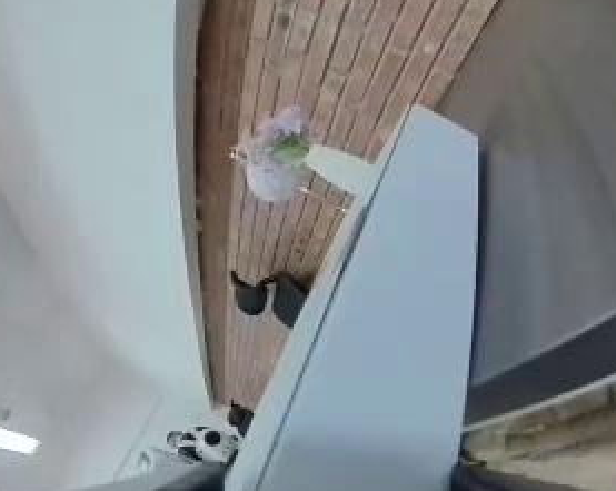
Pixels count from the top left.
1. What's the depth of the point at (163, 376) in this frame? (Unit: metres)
3.634 m from the camera.
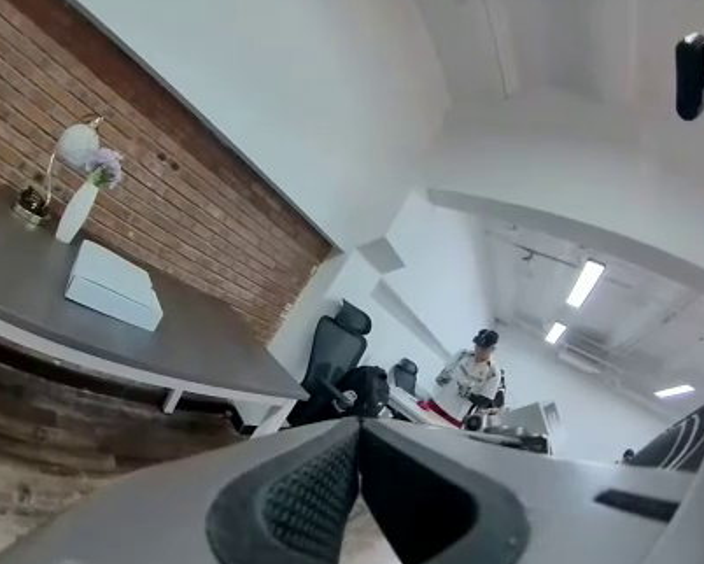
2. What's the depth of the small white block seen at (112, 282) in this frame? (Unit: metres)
0.553 m from the camera.
